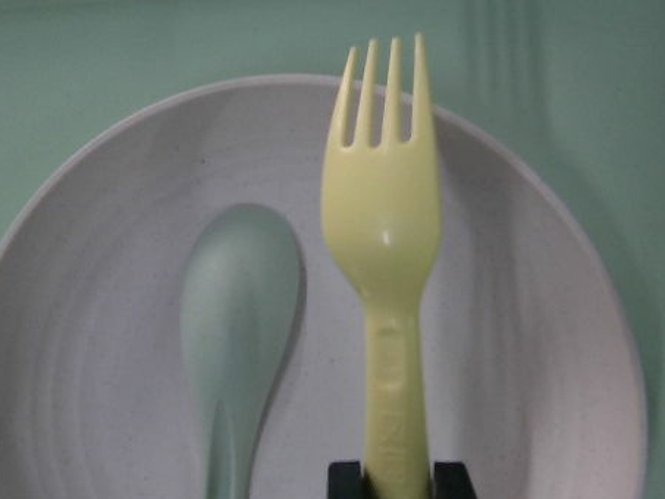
1. Let me know the depth of pixel (577, 245). (Unit: inches) Number only.
7.2
2. depth from camera for pixel (589, 357)
(Unit: inches) Number only.
7.4
3. Distance between pixel (589, 357) and pixel (2, 430) please
(Unit: inches) Number only.
6.9
4. Which is the far one, pixel (253, 79) or pixel (82, 53)?
pixel (82, 53)
